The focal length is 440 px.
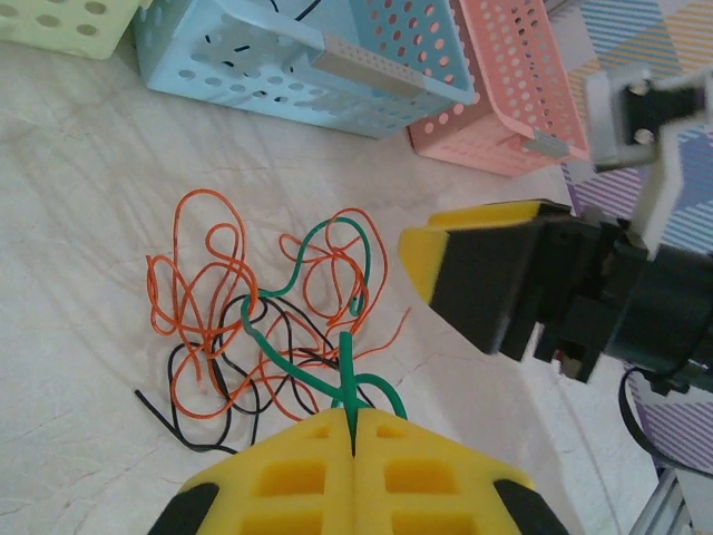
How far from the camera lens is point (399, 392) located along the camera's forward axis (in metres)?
0.297

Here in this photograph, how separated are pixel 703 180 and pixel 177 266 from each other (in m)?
0.681

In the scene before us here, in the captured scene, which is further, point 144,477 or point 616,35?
point 616,35

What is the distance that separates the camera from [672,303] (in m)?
0.171

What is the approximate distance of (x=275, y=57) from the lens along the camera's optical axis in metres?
0.218

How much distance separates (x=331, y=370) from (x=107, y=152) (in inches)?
6.57

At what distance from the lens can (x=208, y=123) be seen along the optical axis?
0.252 meters

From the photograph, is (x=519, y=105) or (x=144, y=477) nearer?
(x=144, y=477)

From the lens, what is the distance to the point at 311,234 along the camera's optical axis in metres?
0.277

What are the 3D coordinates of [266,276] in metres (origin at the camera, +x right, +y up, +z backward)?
(-0.048, -0.005, -0.251)

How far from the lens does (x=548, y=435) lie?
0.413 meters

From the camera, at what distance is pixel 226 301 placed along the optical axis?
229 millimetres

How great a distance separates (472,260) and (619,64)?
0.656m

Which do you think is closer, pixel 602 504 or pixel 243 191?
pixel 243 191

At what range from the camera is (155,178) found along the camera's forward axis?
0.222m

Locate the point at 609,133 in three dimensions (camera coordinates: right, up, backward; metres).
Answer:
(0.102, 0.053, -0.171)

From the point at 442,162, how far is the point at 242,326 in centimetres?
27.3

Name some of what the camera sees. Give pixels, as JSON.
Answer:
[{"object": "green cable", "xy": [347, 373]}]
